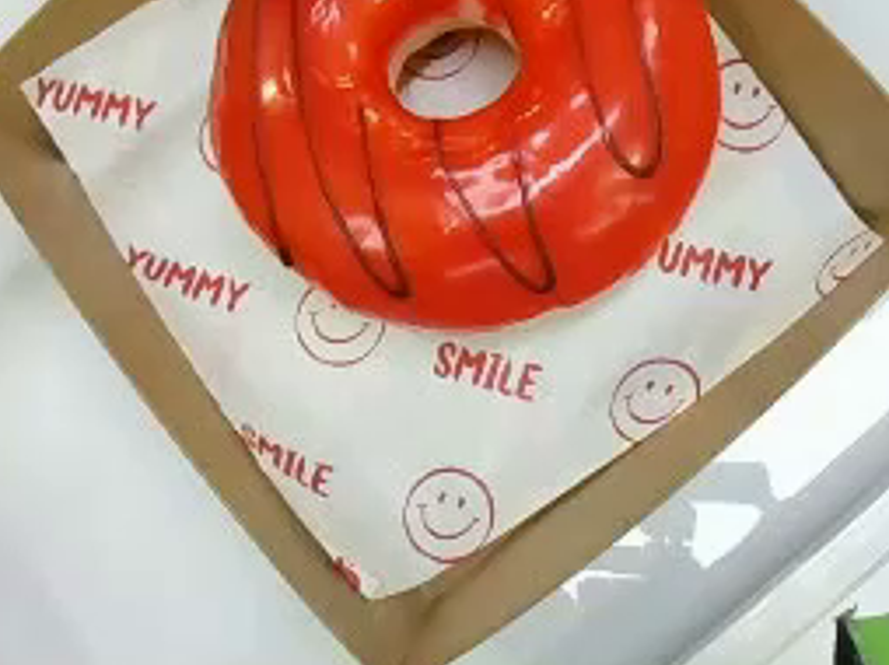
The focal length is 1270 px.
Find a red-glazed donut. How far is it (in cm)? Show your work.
Position in the image: (488, 218)
Endpoints: (215, 89), (719, 89)
Span in pixels = 719 − 215 = 504 px
Actual span ≈ 9.0 cm
Distance from the camera = focal length × actual span ÷ span in pixels = 1270 × 9.0 ÷ 504 = 22.7 cm
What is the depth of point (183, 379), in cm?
23.5
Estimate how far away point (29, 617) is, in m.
0.251
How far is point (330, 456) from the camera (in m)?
0.245
